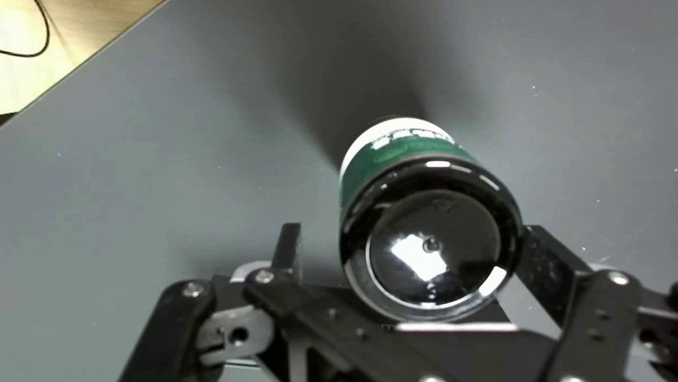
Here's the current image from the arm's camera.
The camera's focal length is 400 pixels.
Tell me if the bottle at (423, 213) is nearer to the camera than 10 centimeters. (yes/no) no
